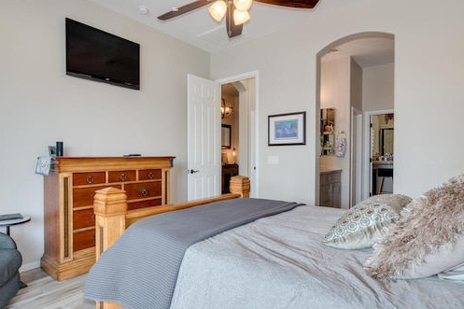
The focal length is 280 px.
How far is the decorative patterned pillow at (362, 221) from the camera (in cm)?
124.8
